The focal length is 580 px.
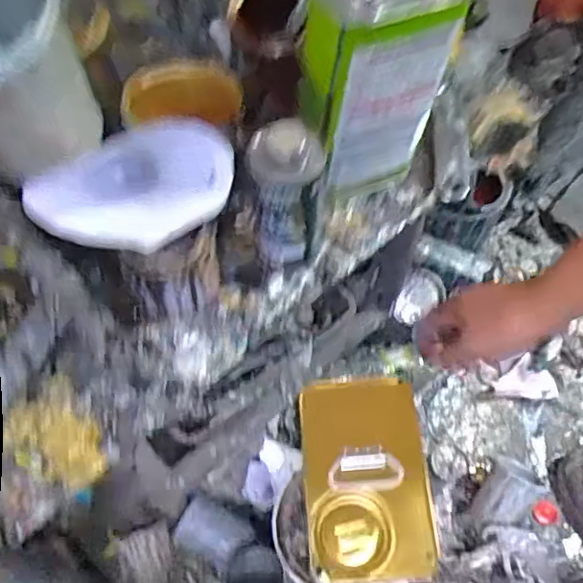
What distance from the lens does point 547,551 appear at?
31.87 inches

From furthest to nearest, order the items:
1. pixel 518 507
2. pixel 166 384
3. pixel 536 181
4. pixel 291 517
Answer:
pixel 536 181 > pixel 518 507 > pixel 291 517 > pixel 166 384

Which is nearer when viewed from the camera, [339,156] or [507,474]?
[339,156]

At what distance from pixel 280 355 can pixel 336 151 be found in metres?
0.37

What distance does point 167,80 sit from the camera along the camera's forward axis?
469mm

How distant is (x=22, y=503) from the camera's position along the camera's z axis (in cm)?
39.4

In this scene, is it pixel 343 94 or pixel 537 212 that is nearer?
pixel 343 94

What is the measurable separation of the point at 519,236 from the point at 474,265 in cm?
22.1

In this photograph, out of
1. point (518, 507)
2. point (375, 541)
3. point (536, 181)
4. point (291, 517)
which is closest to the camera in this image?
point (375, 541)

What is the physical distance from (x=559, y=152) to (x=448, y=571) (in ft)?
2.37

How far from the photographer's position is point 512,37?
0.86 m

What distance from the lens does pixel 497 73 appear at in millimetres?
589

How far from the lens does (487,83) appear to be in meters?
0.57

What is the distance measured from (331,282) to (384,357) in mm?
513

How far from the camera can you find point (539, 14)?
0.87 metres

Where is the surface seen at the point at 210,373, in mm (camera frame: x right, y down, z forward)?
(-62, 63, 444)

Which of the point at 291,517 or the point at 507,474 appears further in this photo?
the point at 507,474

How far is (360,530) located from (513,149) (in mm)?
374

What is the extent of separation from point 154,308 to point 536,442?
767mm

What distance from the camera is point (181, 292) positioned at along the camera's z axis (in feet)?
1.44

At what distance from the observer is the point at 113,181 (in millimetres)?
395

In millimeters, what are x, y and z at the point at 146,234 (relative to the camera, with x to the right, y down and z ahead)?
(-102, -40, 407)

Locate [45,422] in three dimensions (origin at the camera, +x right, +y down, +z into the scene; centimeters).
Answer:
(-17.7, 9.4, 41.8)
